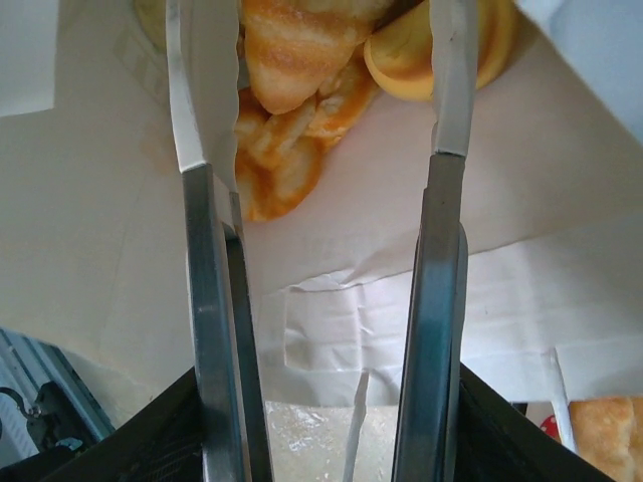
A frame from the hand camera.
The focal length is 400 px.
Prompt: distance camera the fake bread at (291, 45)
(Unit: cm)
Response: 16.6 cm

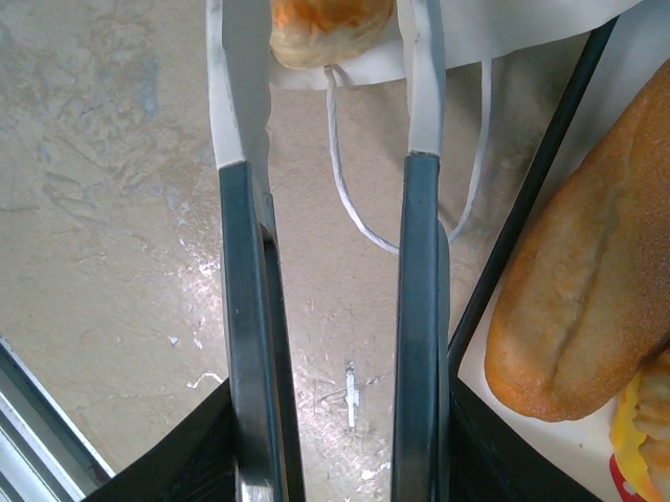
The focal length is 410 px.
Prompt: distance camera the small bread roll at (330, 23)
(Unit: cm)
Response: 16.3 cm

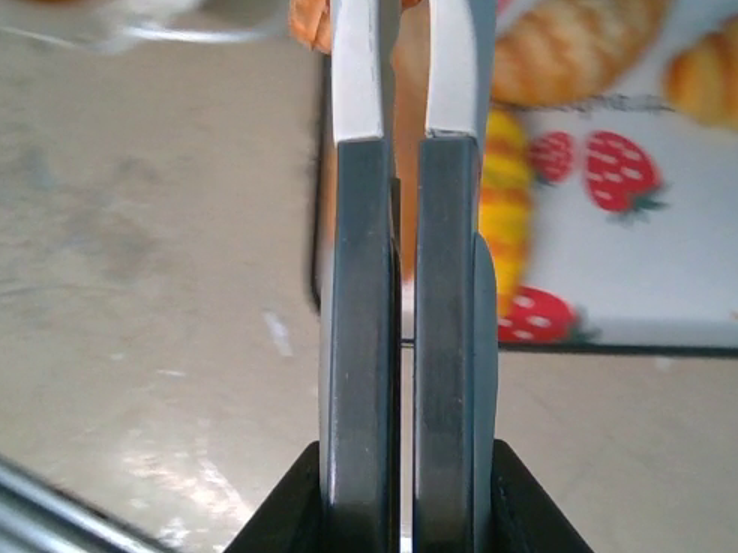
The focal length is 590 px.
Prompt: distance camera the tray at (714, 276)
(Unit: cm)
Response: 35.0 cm

